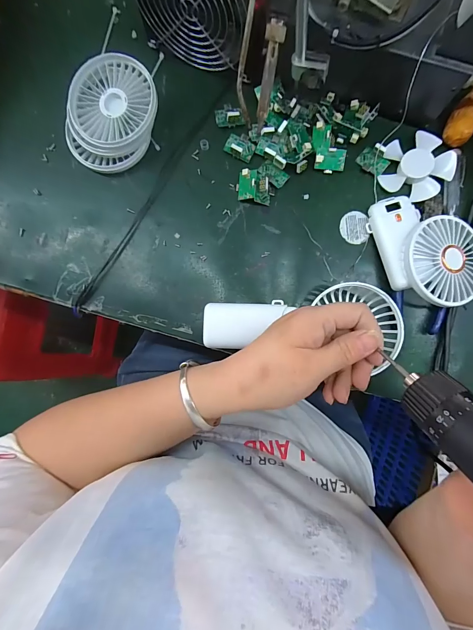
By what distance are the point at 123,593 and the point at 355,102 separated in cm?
44.7

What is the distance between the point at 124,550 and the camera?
0.601 ft

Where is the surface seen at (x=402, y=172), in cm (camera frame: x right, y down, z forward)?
(17.2, -14.8, 32.2)

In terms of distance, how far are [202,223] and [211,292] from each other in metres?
0.076

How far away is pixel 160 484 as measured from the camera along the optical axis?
217mm

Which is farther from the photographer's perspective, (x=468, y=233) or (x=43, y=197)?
(x=43, y=197)

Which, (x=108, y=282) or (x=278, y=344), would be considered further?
(x=108, y=282)

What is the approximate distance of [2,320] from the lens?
0.585 m

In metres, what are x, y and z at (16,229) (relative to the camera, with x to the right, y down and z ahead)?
(-0.241, -0.094, 0.340)

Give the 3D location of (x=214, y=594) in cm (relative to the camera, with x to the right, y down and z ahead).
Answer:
(-1.3, 16.4, 18.1)

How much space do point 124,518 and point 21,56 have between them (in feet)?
1.567

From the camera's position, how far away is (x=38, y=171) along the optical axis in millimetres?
345

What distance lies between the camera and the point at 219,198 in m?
0.337

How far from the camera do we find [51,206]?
0.341m

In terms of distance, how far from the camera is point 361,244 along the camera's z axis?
1.082 ft

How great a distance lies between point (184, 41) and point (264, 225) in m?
0.196

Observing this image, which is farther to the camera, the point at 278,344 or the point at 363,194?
the point at 363,194

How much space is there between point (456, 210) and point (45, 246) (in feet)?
1.429

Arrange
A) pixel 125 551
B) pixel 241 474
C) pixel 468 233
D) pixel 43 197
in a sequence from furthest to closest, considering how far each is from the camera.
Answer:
pixel 43 197, pixel 468 233, pixel 241 474, pixel 125 551

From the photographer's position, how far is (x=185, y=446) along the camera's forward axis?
0.295 metres

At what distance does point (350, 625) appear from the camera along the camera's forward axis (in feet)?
0.589

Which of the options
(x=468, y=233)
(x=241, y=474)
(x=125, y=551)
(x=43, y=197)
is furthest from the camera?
(x=43, y=197)

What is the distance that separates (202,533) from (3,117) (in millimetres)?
466
